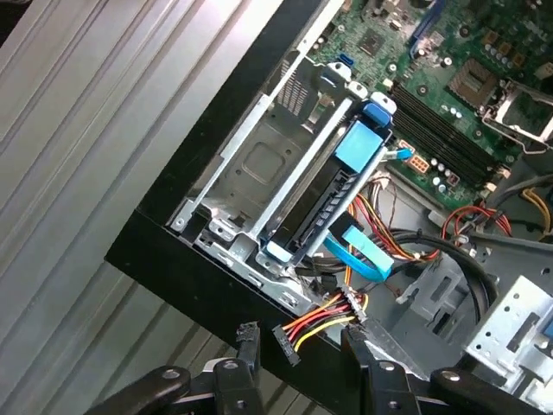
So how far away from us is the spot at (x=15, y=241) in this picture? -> 36.8 cm
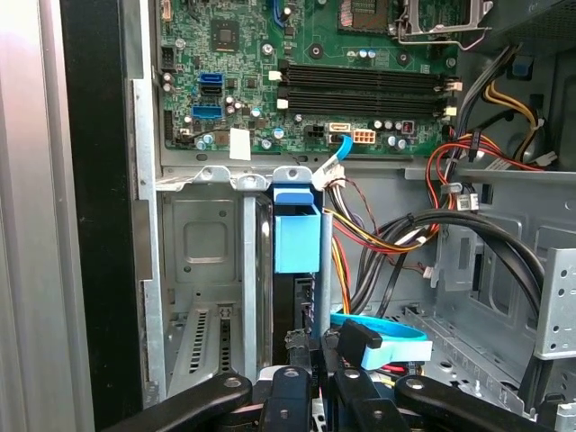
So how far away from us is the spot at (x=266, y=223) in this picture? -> 16.8 cm
